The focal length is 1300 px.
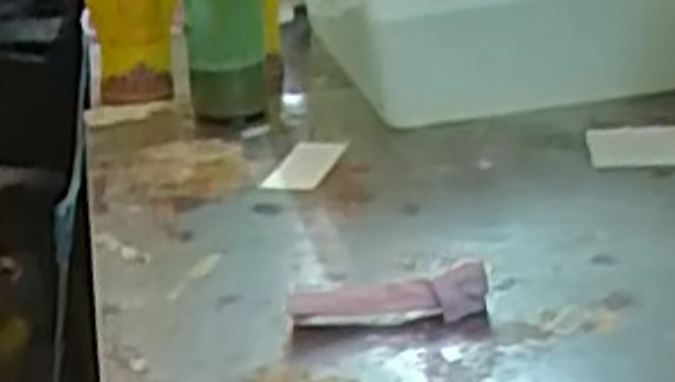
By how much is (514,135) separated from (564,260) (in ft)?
0.733

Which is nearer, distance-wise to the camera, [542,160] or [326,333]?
[326,333]

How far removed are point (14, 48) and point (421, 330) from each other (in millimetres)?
784

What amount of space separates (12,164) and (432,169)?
28.83 inches

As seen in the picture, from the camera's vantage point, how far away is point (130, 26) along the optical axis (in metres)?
1.008

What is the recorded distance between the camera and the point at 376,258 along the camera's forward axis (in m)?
0.890

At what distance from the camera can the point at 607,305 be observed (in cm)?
80.0

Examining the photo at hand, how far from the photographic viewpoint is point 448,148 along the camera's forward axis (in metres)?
1.058

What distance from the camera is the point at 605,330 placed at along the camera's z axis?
773 mm

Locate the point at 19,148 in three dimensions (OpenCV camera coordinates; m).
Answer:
(-0.371, -0.050, 1.569)

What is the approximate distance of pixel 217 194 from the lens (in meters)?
0.984

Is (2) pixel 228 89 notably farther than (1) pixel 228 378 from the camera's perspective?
Yes

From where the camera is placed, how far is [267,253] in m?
0.894

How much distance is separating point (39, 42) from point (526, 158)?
0.634 metres

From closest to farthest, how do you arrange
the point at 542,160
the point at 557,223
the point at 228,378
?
the point at 228,378
the point at 557,223
the point at 542,160

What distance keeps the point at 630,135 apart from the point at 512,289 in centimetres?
26.9

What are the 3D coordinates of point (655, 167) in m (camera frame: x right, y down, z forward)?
(0.249, -0.019, 0.998)

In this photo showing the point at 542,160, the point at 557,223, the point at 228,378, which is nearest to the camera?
the point at 228,378

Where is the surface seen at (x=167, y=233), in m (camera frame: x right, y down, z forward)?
(-0.119, 0.029, 0.932)

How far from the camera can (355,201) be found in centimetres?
98.4

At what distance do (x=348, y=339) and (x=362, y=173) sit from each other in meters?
0.238

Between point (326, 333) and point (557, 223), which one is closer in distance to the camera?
point (326, 333)

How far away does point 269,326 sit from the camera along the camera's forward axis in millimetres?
815
